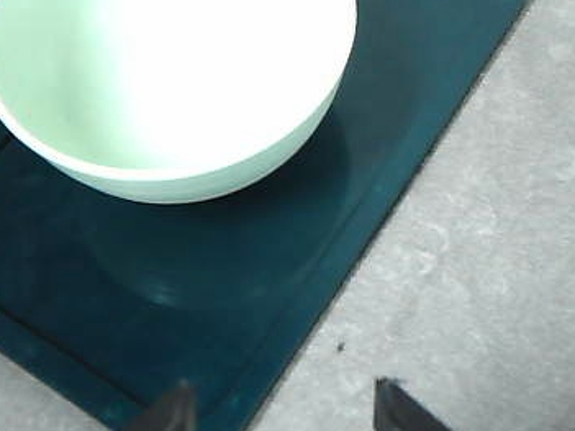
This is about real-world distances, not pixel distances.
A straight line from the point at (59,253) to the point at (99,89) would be 2.8 in long.
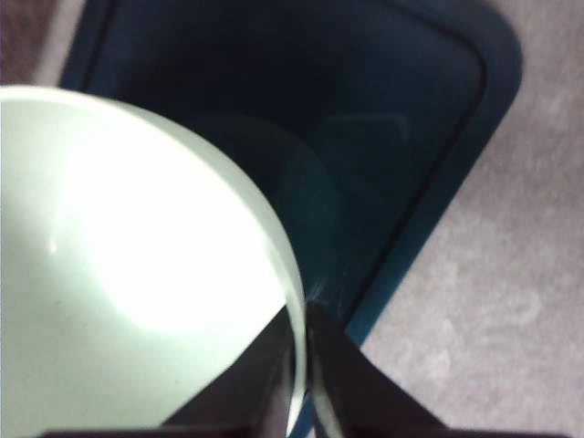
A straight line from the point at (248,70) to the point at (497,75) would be 3.6 in long.
